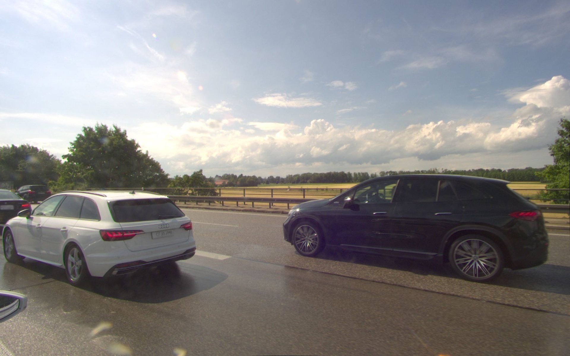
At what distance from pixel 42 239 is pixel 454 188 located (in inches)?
278

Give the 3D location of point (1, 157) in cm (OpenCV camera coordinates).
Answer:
(-5003, -434, 5128)

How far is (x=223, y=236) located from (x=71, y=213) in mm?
4180

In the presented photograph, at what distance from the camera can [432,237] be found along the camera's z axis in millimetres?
4805

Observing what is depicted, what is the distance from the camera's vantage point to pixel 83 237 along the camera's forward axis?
4.31 metres

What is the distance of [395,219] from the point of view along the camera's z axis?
16.9 feet

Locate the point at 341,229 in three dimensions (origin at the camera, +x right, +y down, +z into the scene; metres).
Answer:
(1.09, 0.87, 5.70)

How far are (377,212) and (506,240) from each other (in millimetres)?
1912

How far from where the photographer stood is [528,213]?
166 inches

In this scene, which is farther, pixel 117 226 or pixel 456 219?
pixel 456 219

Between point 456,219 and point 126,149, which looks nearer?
point 456,219

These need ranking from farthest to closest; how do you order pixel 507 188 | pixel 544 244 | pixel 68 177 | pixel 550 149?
pixel 68 177 > pixel 550 149 > pixel 507 188 > pixel 544 244

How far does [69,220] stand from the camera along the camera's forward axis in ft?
15.6

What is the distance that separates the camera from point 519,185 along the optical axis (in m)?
4.38

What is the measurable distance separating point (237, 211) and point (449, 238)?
13154 mm

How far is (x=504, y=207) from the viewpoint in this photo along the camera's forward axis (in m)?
4.41

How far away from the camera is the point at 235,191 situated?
66.9 feet

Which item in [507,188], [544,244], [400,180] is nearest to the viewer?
[544,244]

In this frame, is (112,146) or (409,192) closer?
(409,192)

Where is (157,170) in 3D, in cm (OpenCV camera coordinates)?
(-1773, -170, 4043)

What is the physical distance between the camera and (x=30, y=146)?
5323cm

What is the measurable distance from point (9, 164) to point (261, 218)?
194ft

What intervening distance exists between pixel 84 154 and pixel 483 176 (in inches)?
1572
